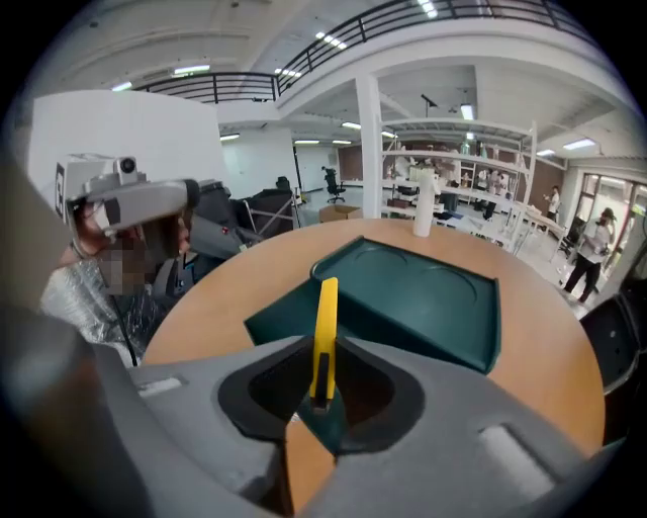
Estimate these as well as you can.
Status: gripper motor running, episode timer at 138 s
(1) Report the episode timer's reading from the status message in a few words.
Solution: 138 s
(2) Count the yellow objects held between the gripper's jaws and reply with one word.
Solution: One
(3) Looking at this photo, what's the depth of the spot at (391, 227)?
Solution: around 21.1 in
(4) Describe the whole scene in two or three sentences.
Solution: A gripper reaches over a round wooden table that holds dark green trays and a white cylindrical object. A person wearing a headset is at the left, and behind the table is a large white room with metal racks, office chairs and several people. A black railing runs along an upper level.
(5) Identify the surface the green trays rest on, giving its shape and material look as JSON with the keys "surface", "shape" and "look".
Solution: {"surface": "table", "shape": "round", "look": "light brown wood"}
